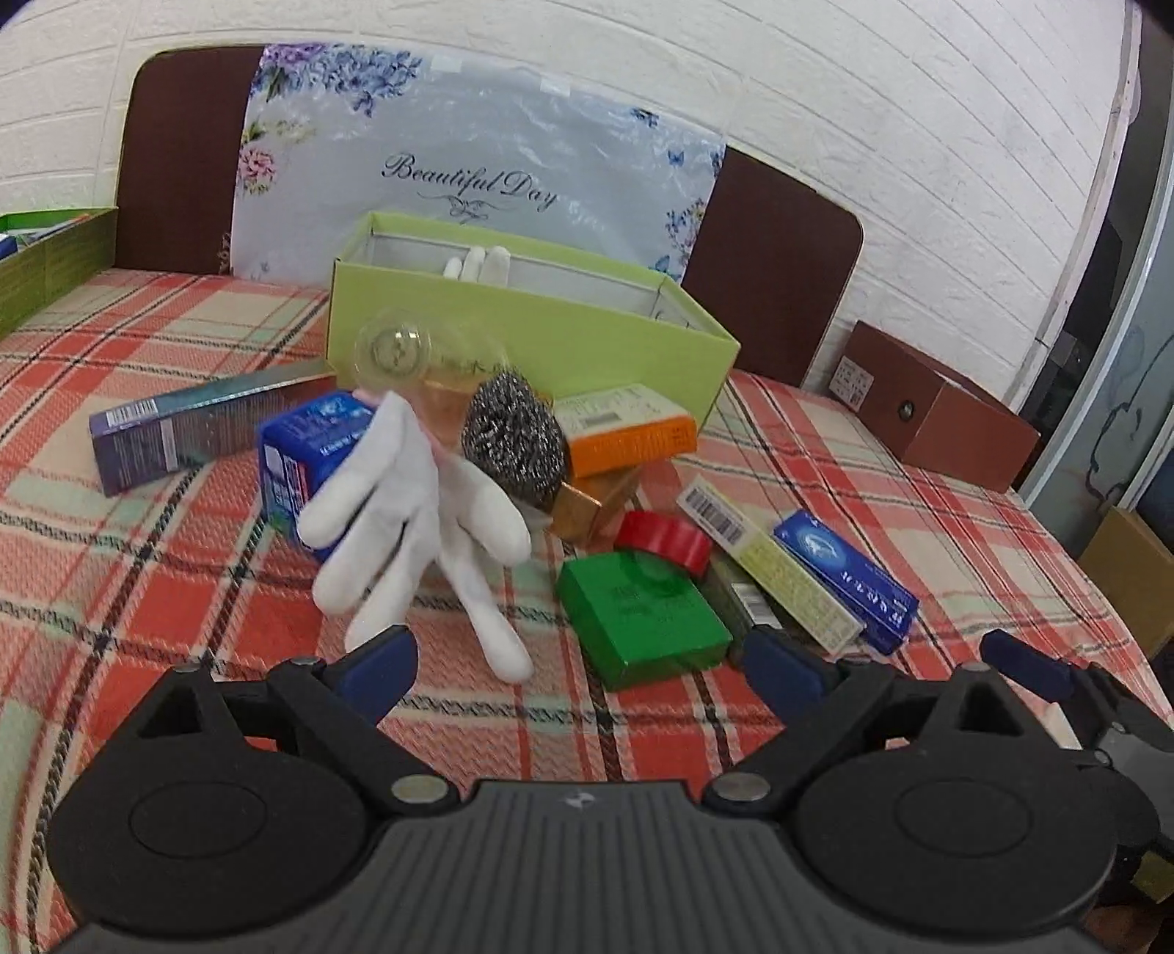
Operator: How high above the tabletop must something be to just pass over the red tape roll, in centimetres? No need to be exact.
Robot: It reaches 4 cm.
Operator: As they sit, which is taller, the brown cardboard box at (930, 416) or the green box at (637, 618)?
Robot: It's the brown cardboard box.
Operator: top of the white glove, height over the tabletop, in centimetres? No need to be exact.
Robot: Its top is 6 cm up.
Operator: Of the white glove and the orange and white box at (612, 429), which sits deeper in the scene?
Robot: The orange and white box is the more distant one.
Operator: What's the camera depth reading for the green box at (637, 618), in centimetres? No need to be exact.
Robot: That's 22 cm.
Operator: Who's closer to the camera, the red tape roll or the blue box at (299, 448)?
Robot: Looks like the blue box.
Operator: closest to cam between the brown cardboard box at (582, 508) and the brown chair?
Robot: The nearer one is the brown cardboard box.
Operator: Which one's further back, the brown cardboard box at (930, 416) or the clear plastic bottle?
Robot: The brown cardboard box, I'd say.
